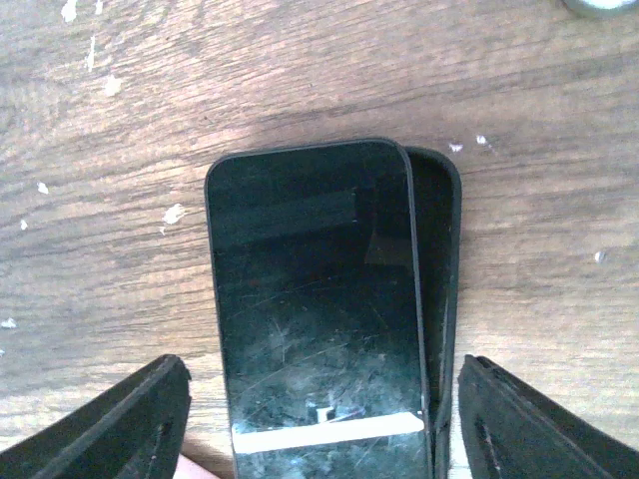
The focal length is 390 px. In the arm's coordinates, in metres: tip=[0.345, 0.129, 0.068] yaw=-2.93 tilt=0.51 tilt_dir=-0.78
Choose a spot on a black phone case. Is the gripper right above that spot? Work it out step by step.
Black phone case: pixel (439, 230)
Going straight down, the gripper lands at: (354, 342)
Offset right in the image ≈ 0.026 m
Offset up in the image ≈ 0.037 m
Image right, in the arm's axes = (cos(yaw), sin(yaw)) = (cos(-2.93), sin(-2.93)) = (-0.978, -0.210)
Image up, in the arm's axes = (-sin(yaw), cos(yaw)) = (0.210, -0.978)
Move = offset right × image right + offset up × image up = 0.026 × (-0.978, -0.210) + 0.037 × (0.210, -0.978) = (-0.018, -0.042) m
Goal = tip + move = (0.345, 0.129) + (-0.018, -0.042) = (0.327, 0.087) m
Length of the move = √((-0.018)² + (-0.042)²) = 0.046 m
Lined up (within 0.02 m)? 0.046 ≥ 0.02, so no
